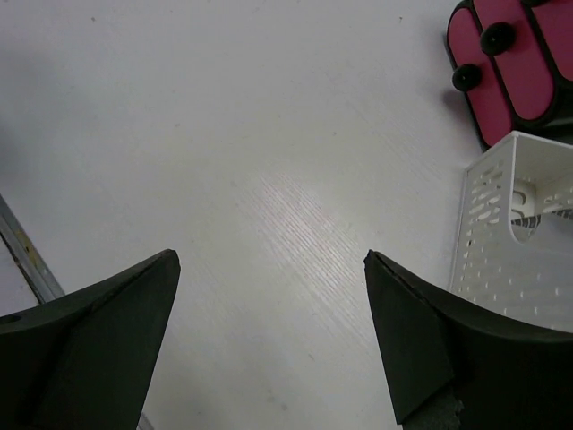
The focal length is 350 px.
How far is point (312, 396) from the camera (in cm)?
34.1
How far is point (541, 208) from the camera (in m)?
0.382
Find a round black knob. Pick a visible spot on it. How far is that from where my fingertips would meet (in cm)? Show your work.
Where the fingertips would meet: at (271, 259), depth ≈ 14.9 cm
Round black knob: at (498, 38), depth ≈ 34.2 cm
Ahead = object depth - fingertip depth = 34.2 - 14.9 = 19.3 cm
Right of the fingertips ≈ 21.5 cm
Down from the fingertips ≈ -19.6 cm
Straight-line distance = √(ahead² + right² + down²) = √(19.3² + 21.5² + (-19.6)²) = 34.9 cm
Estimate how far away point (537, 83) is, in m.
0.318
